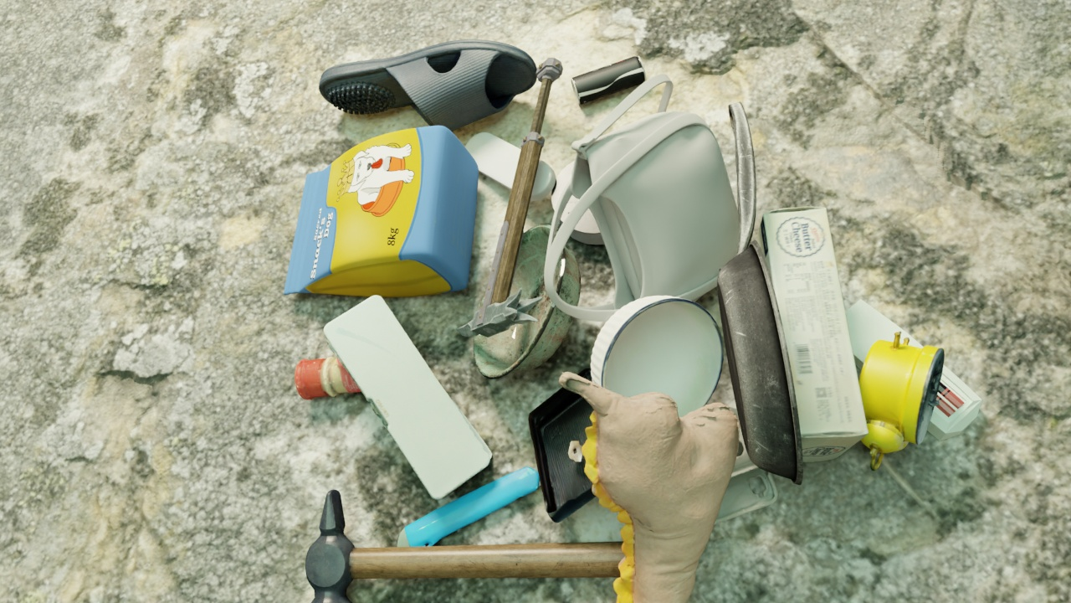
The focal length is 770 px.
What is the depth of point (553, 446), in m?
0.678
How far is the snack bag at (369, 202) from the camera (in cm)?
82.3
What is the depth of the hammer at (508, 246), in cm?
77.7
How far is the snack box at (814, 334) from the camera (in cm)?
68.7
